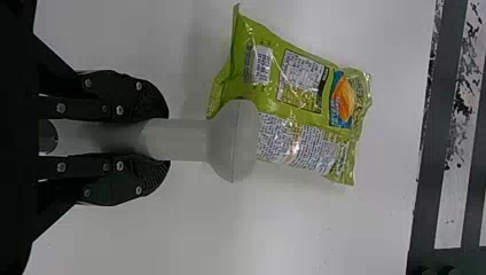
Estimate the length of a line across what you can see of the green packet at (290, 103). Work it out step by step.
Physical span ≈ 13.5 cm
Edges: (274, 162), (306, 51)
Span in the image = √((306 - 274)² + (162 - 51)²) = 116 px
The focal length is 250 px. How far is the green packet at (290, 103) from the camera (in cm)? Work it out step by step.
Distance = focal length · physical span / span in the image = 250 · 13.5 / 116 = 29.1 cm
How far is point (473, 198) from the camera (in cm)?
216.2
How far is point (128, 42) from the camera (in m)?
0.25
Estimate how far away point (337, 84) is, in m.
0.31
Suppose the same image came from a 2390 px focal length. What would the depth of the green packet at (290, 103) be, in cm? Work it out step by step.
Distance = focal length · physical span / span in the image = 2390 · 13.5 / 116 = 278.1 cm
